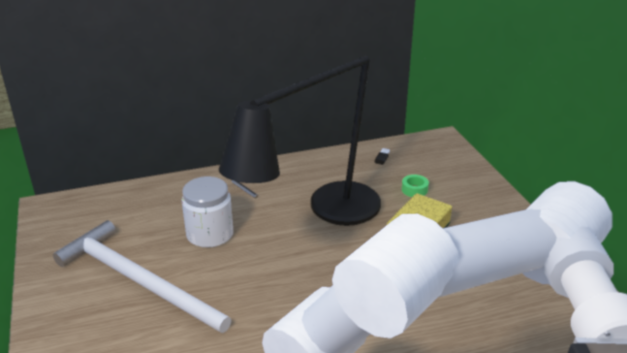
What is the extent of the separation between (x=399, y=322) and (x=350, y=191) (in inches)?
25.86

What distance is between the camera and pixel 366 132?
1750mm

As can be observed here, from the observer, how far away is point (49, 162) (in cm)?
153.0

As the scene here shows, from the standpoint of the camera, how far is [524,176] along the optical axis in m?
2.65

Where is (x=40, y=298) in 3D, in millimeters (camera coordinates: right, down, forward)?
(-421, 187, 1048)

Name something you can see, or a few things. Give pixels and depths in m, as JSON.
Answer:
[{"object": "hammer", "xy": [139, 274], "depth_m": 1.060}, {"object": "jar", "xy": [207, 211], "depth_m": 1.108}]

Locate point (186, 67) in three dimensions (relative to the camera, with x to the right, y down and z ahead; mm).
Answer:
(-277, -237, 1515)

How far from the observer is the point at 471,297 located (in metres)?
1.05

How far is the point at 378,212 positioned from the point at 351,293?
62.0 cm

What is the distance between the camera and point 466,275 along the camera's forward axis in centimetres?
63.9

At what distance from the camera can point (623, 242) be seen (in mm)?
2317

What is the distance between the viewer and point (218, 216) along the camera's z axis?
1121 millimetres

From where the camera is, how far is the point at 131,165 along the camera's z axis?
62.86 inches
